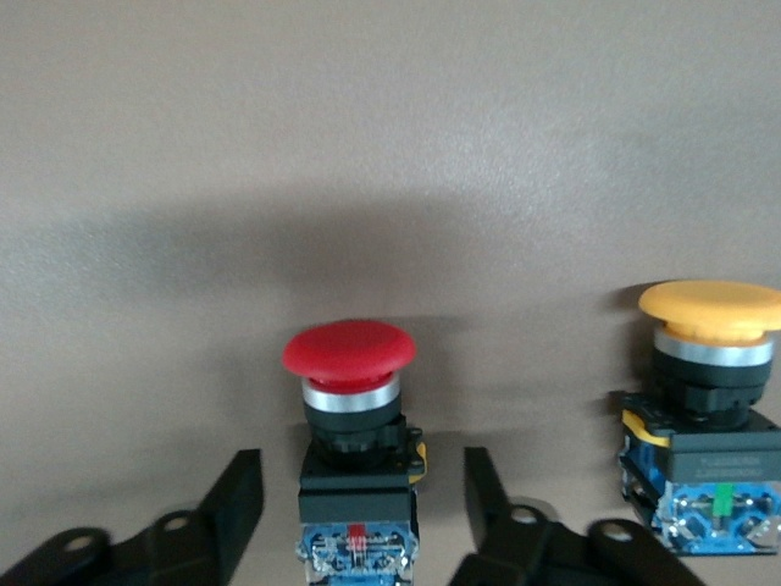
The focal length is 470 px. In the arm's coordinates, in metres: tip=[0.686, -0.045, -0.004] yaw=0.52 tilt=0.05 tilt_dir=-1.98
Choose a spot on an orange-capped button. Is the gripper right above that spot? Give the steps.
Orange-capped button: pixel (708, 391)
Spot straight below the gripper: (362, 466)
Gap right in the picture ≈ 0.098 m
Gap up in the picture ≈ 0.037 m
Picture right, in the arm's axes = (cos(yaw), sin(yaw)) = (cos(0.52), sin(0.52)) = (0.868, 0.497)
Picture up, in the arm's axes = (-sin(yaw), cos(yaw)) = (-0.497, 0.868)
Move = gap right · picture right + gap up · picture up = 0.098 · (0.868, 0.497) + 0.037 · (-0.497, 0.868) = (0.067, 0.081) m
New position = tip + move = (0.686, -0.045) + (0.067, 0.081) = (0.753, 0.036) m
Length of the move = √(0.067² + 0.081²) = 0.105 m
Lined up (within 0.02 m)? 0.105 ≥ 0.02, so no
